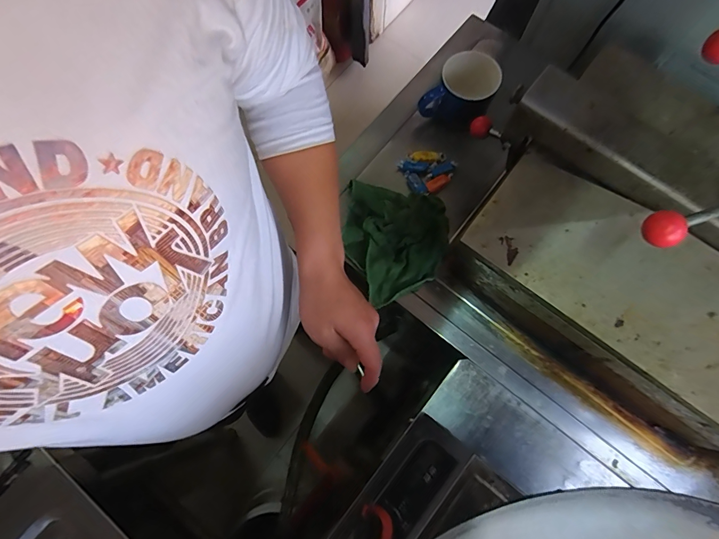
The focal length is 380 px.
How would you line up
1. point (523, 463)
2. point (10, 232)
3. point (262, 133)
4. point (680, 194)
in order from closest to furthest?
point (10, 232) < point (262, 133) < point (680, 194) < point (523, 463)

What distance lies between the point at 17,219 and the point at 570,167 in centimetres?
55.2

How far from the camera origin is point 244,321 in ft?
1.08

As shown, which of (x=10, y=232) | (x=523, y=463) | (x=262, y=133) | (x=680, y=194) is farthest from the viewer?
(x=523, y=463)

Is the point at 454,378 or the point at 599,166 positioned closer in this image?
the point at 599,166

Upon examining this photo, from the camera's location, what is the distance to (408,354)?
4.351 ft

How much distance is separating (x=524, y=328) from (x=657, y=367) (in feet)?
0.61

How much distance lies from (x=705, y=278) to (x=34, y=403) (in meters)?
0.64

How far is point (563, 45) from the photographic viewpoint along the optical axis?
30.76 inches

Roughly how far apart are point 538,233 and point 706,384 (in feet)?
0.82

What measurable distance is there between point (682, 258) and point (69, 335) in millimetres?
596

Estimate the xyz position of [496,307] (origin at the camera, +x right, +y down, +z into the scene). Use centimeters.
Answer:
(22.4, 6.2, 62.3)

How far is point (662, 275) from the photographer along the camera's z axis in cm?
45.4

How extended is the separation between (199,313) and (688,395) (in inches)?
20.93

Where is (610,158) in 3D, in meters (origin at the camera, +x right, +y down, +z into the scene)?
(0.301, -0.133, 0.458)

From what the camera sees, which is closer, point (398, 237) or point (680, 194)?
point (680, 194)

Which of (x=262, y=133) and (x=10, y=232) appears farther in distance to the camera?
(x=262, y=133)

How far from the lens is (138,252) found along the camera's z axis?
213 mm

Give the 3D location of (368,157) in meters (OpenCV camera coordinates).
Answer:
(0.020, -0.255, 0.870)

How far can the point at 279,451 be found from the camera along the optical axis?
4.477 ft

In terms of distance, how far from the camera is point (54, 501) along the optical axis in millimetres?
572

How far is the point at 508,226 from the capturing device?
481mm

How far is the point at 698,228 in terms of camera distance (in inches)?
17.53
